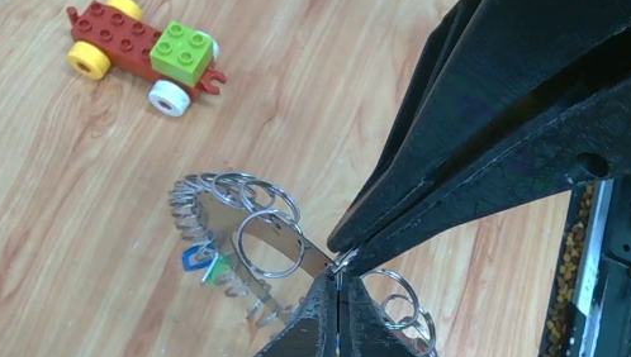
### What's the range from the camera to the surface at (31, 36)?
The camera is 42.8 cm from the surface at (31, 36).

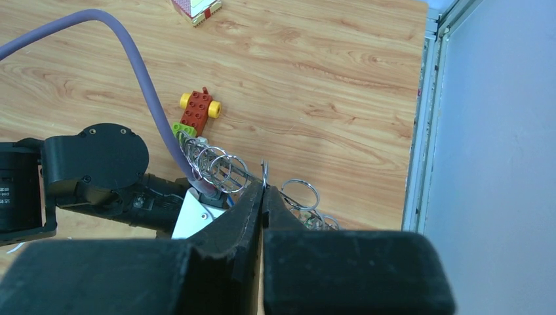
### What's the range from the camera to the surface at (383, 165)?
The camera is 45.7 cm from the surface at (383, 165).

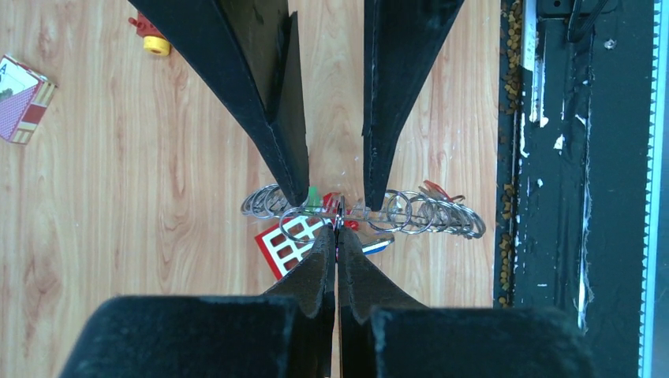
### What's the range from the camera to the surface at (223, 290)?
The camera is 39.9 cm from the surface at (223, 290).

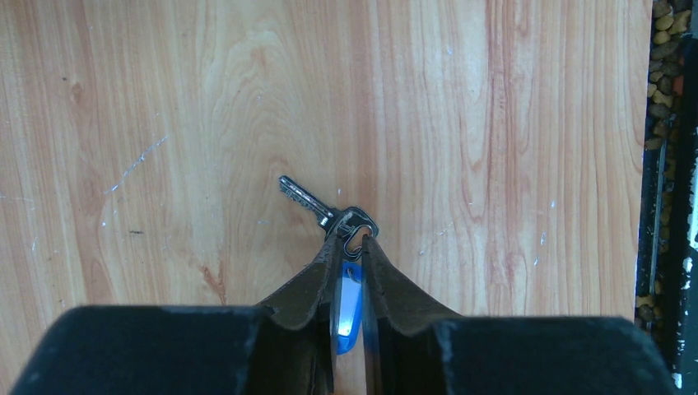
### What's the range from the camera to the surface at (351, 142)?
The camera is 16.4 cm from the surface at (351, 142).

